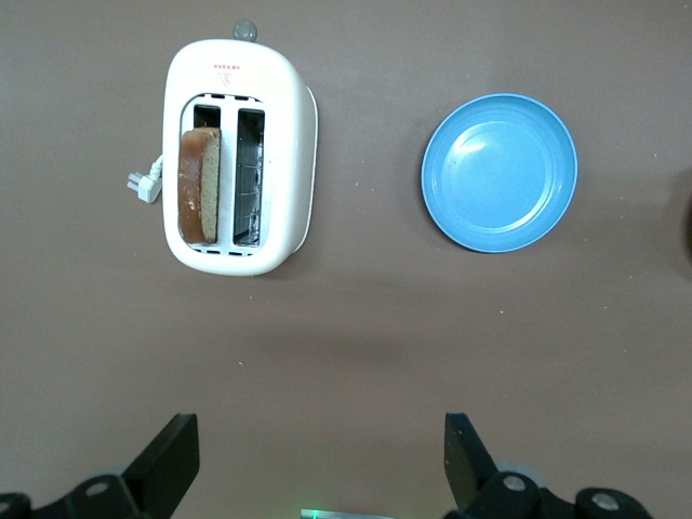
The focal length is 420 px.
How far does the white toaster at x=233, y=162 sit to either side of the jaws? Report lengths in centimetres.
left: 10.1 centimetres

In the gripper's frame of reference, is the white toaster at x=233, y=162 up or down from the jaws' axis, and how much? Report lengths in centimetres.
up: 13.8 centimetres

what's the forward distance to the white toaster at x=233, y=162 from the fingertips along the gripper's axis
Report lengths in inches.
around 9.7 inches

